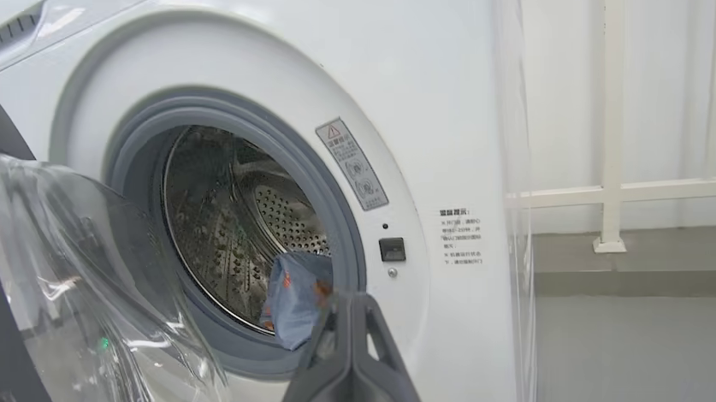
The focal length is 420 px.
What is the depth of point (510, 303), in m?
0.320
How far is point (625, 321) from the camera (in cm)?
86.8
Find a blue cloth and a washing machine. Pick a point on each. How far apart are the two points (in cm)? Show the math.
Blue cloth: pixel (298, 289), depth: about 52.4 cm
Washing machine: pixel (245, 71), depth: about 34.8 cm
Difference across the image: about 20.7 cm
Depth difference = 52.4 - 34.8 = 17.6 cm
Straight-line distance = sqrt(difference across the image^2 + depth difference^2) = sqrt(20.7^2 + 17.6^2) = 27.2 cm
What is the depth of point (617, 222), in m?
0.960
